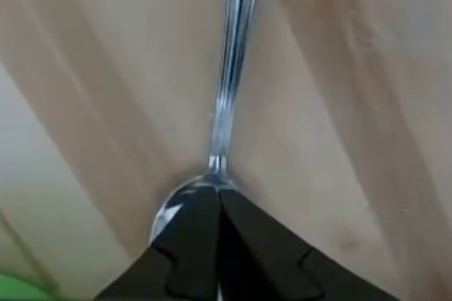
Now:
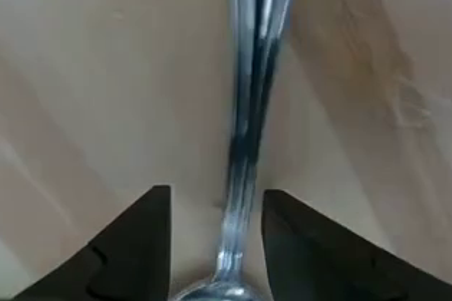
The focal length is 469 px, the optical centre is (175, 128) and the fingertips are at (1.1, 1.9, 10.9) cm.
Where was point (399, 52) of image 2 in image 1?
out of view
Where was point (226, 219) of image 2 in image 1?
[217, 125]
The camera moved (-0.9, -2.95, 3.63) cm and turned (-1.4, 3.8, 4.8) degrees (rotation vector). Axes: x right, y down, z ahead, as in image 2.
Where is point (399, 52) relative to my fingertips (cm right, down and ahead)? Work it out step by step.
Match in image 1: out of view, so can't triangulate
Depth ≈ 9.5 cm
Right of the camera = (x − centre x) × depth ÷ focal length = (399 − 175) × 9.5 ÷ 469 = 4.5 cm
Down from the camera = (y − centre y) × depth ÷ focal length = (52 − 128) × 9.5 ÷ 469 = -1.5 cm
From the fingertips = (right, down, depth) − fingertips = (4.5, -1.5, 9.5) − (1.1, 1.9, 10.9) = (3.4, -3.4, -1.4) cm
Between the fingers? no
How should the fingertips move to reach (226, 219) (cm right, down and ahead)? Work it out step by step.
Match in image 1: (217, 125)
Lens distortion: small
Without the rotation = (217, 125) rotated by (1.4, -3.8, -4.8) degrees = (185, 111)
Parallax in y = 111 − 219 = -108 px
Pixels from centre = 111 − 128 = -17 px
Depth = (focal length × move down − pixels from centre × move ahead) ÷ parallax = (469 × (-2.95) − (-17) × 3.63) ÷ (-108) = (-1383.55 − (-61.71)) ÷ (-108) = -1321.84 ÷ (-108) = 12.2 cm
Right of the camera = (x − centre x) × depth ÷ focal length = (226 − 175) × 12.2 ÷ 469 = 1.3 cm
Down from the camera = (y − centre y) × depth ÷ focal length = (219 − 128) × 12.2 ÷ 469 = 2.4 cm
From the fingertips = (right, down, depth) − fingertips = (1.3, 2.4, 12.2) − (1.1, 1.9, 10.9) = (0.2, 0.5, 1.3) cm
Between the fingers? maybe
